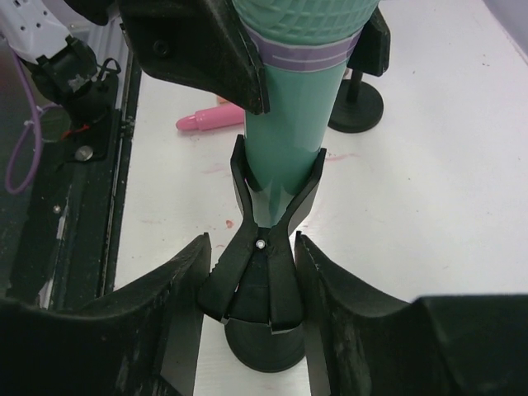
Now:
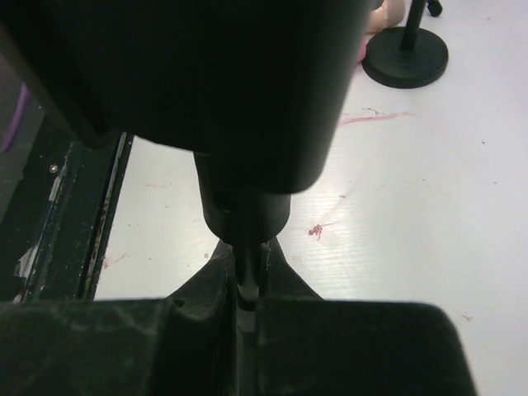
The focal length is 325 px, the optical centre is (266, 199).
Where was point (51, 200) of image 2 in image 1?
[59, 238]
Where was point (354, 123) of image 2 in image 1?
hidden
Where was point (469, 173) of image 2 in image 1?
[399, 204]
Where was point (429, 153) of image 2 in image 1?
[370, 188]
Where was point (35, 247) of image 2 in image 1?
[51, 281]
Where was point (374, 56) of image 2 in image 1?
hidden
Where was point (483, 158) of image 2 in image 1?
[409, 191]
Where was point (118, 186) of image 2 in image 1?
[118, 223]
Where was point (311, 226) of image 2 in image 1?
hidden
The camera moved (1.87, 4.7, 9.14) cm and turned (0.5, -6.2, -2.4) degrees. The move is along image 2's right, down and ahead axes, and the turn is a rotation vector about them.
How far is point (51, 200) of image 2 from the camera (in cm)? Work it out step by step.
Same point in image 1: (59, 238)
Lens distortion: small
Without the rotation = (59, 238) rotated by (-0.5, 6.2, 2.4) degrees = (104, 231)
Disparity in x = 104 − 51 = 53 px
Pixels from centre = 104 − 266 = -162 px
Depth = (focal length × move right − pixels from centre × move ahead) / disparity = (325 × 1.87 − (-162) × 9.14) / 53 = (607.75 − (-1480.68)) / 53 = 2088.43 / 53 = 39.4 cm
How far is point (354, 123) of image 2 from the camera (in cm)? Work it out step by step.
Same point in image 1: hidden, so can't triangulate
Depth ≈ 39.8 cm
